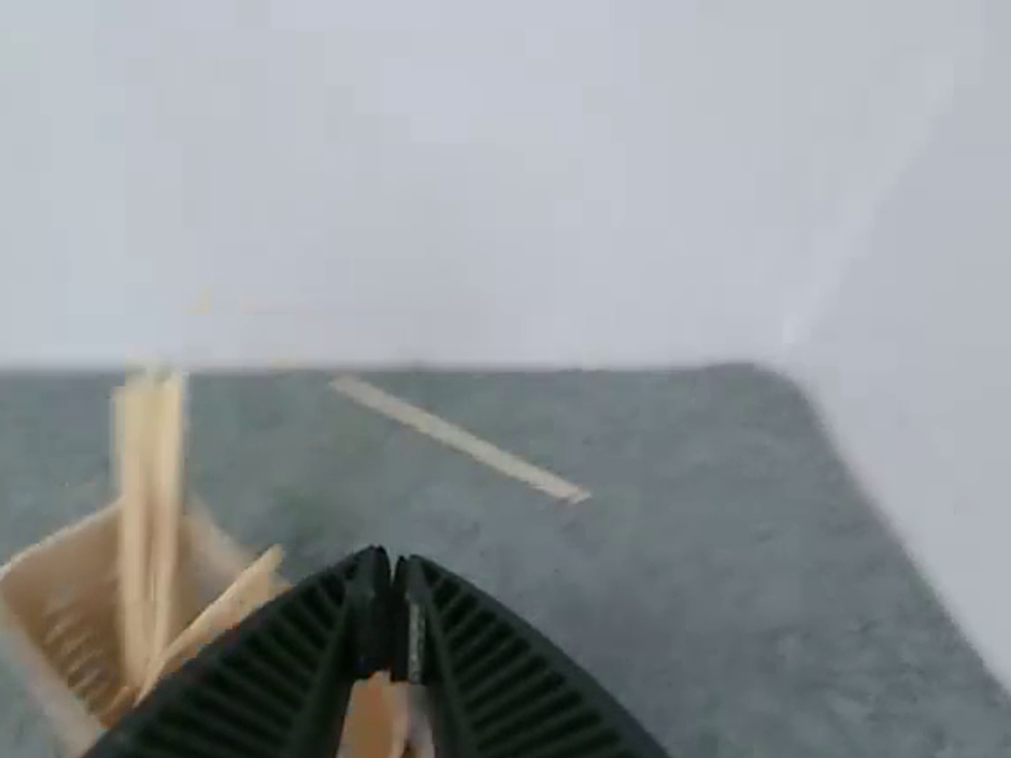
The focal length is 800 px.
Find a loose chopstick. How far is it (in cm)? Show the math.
Position in the image: (458, 438)
Endpoints: (333, 378), (583, 499)
Size in the image = √((583 − 333)² + (499 − 378)²) = 278 px
True size ≈ 20.2 cm
Distance = focal length × true size ÷ size in the image = 800 × 20.2 ÷ 278 = 58.1 cm
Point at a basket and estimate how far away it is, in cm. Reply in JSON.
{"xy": [47, 626], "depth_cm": 28.9}
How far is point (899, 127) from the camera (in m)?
0.558
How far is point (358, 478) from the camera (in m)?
0.532
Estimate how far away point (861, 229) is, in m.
0.611
